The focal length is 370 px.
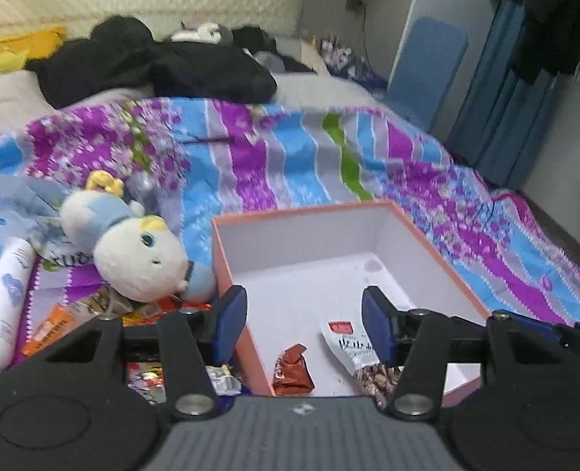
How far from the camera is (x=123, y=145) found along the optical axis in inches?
25.51

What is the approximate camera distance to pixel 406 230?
1.946 ft

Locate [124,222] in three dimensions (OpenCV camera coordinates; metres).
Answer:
(-0.232, -0.016, 0.486)

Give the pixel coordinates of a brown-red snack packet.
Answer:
[292, 370]

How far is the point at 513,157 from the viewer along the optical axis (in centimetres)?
206.7

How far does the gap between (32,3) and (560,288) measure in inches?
91.16

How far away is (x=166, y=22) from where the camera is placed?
158.8cm

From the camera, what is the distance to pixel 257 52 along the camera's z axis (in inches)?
56.60

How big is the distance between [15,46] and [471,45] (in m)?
2.572

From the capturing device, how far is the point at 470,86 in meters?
2.174

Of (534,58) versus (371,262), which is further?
(534,58)

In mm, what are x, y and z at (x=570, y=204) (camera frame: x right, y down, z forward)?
(1777, -164, 1858)

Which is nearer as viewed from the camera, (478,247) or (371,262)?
(371,262)

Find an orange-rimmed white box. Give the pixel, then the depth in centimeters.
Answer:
(306, 254), 63.6 centimeters

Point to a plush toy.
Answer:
(137, 254)

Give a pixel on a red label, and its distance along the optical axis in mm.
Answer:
(340, 327), 511 mm

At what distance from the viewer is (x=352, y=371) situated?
1.480 ft

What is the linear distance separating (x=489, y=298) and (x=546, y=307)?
0.160 meters

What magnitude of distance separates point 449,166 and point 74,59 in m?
1.053

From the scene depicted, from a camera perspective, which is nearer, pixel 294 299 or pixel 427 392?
pixel 427 392

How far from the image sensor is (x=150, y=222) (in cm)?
48.5

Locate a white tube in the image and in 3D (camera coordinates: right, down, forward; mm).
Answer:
(3, 294), at (-405, 92, 406)
